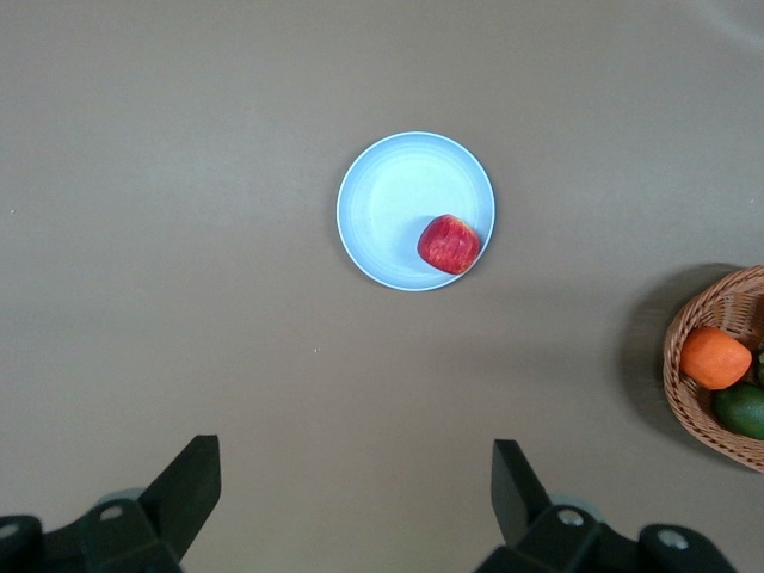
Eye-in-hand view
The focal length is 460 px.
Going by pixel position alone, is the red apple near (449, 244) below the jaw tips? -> no
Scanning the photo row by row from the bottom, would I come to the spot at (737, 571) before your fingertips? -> yes
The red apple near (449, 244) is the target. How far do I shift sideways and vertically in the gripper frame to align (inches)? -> 3.4 inches right, then 3.3 inches up
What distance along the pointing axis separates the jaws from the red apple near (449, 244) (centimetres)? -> 40.5 centimetres
